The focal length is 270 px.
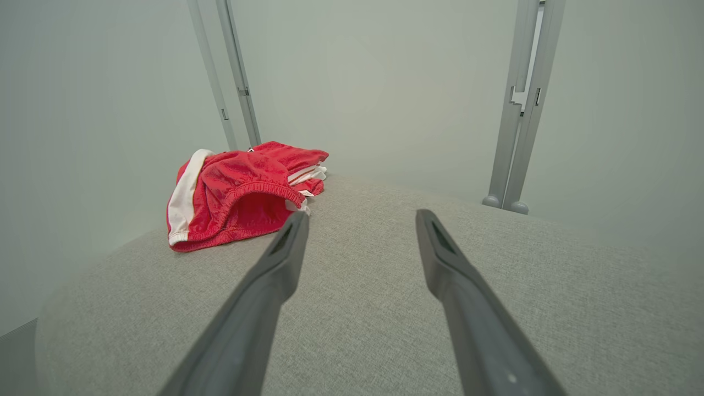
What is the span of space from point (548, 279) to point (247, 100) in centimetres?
118.1

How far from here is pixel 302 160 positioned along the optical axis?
49.5cm

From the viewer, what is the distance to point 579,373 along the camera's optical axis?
7.25 inches

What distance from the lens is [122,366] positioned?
23.5 cm

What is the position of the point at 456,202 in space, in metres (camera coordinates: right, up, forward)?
(0.163, -0.009, 0.425)

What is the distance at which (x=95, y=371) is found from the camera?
0.236 m

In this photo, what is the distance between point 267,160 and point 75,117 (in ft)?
1.986

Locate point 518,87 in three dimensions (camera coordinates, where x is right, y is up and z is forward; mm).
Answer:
(352, 234, 566)

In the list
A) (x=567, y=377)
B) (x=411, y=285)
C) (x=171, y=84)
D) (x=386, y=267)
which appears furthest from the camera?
(x=171, y=84)

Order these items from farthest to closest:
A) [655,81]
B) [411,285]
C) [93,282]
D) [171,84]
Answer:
[171,84]
[655,81]
[93,282]
[411,285]

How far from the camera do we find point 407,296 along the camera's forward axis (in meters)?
0.257

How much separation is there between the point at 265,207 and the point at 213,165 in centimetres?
9.1

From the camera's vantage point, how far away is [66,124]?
0.604 m

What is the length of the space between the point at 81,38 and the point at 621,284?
104.5 cm

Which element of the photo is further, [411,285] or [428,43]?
[428,43]

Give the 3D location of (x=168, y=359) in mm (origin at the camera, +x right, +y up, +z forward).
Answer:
(-163, -144, 234)

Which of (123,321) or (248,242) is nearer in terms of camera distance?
(123,321)

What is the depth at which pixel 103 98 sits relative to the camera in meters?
0.646

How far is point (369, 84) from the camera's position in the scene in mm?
776

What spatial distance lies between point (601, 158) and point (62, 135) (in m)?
1.180

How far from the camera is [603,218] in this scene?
55.9cm

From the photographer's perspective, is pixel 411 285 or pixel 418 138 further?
pixel 418 138

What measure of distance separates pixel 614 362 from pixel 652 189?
505 mm
